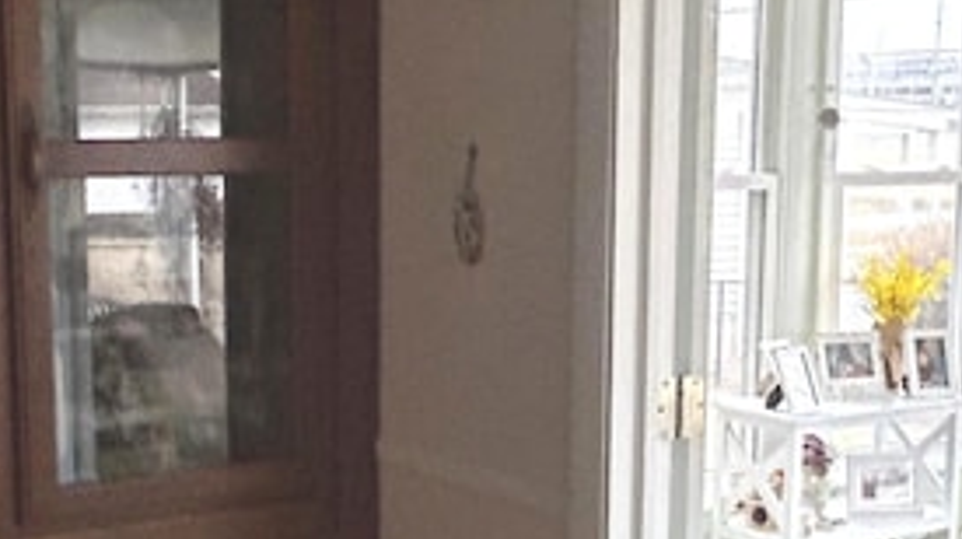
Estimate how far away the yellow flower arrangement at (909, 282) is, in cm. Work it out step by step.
Edges: (856, 281), (949, 281)
Physical span ≈ 24.9 cm
Span in pixels = 949 − 856 = 93 px
Focal length ≈ 1540 px
Depth = focal length × physical span / span in pixels = 1540 × 24.9 / 93 = 412.3 cm
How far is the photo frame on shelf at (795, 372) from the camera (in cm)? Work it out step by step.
Edges: (793, 340), (793, 411)
Physical span ≈ 18.5 cm
Span in pixels = 411 − 340 = 71 px
Depth = focal length × physical span / span in pixels = 1540 × 18.5 / 71 = 401.3 cm
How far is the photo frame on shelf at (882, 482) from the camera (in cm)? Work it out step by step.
Edges: (848, 487), (915, 487)
Physical span ≈ 17.7 cm
Span in pixels = 915 − 848 = 67 px
Depth = focal length × physical span / span in pixels = 1540 × 17.7 / 67 = 406.8 cm
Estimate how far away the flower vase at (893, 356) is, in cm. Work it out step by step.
Edges: (891, 319), (898, 394)
Physical span ≈ 20.3 cm
Span in pixels = √((898 − 891)² + (394 − 319)²) = 75 px
Depth = focal length × physical span / span in pixels = 1540 × 20.3 / 75 = 416.8 cm
